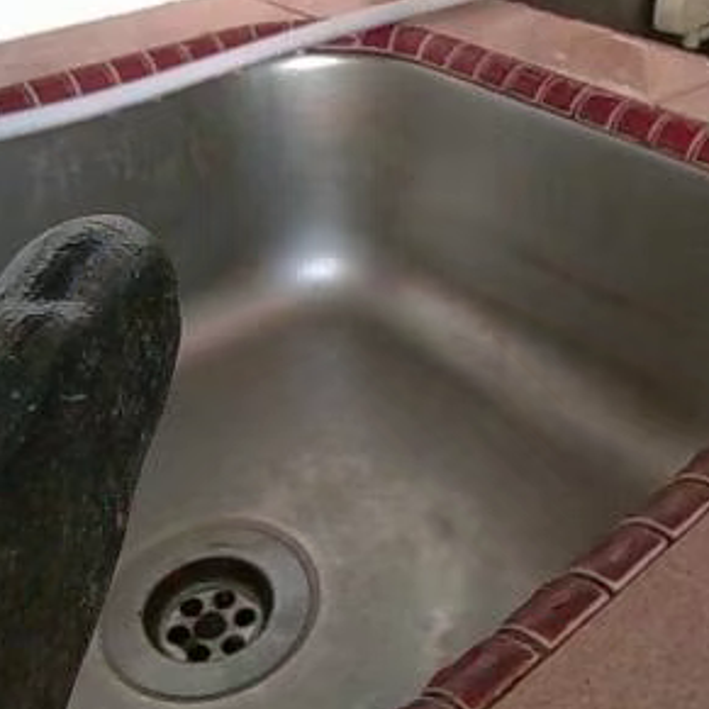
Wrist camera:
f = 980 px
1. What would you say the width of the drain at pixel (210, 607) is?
~85 millimetres
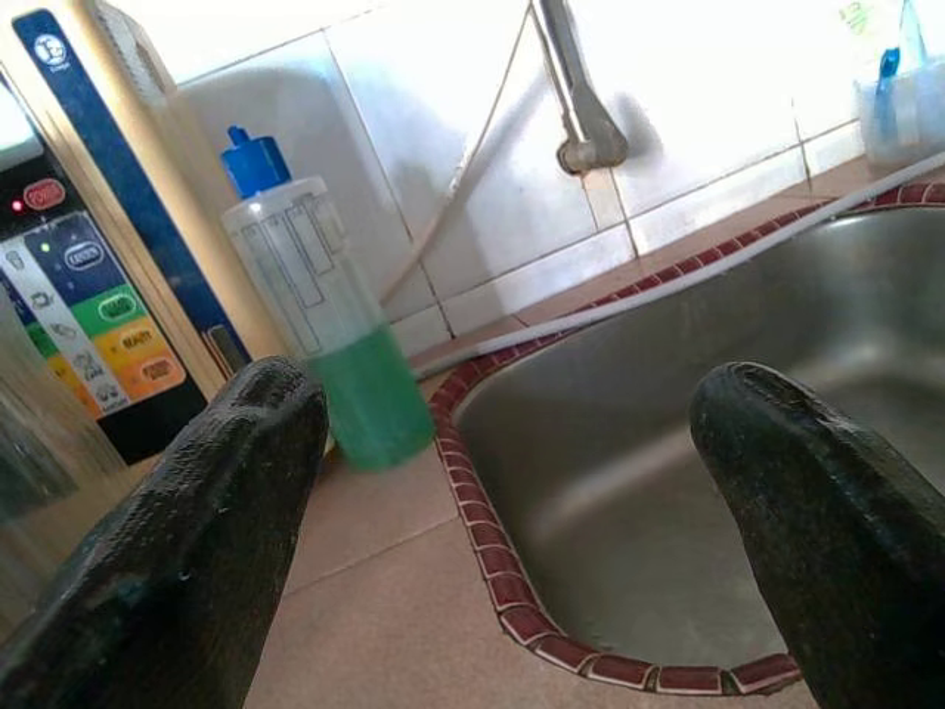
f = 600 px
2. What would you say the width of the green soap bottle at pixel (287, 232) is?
~54 millimetres
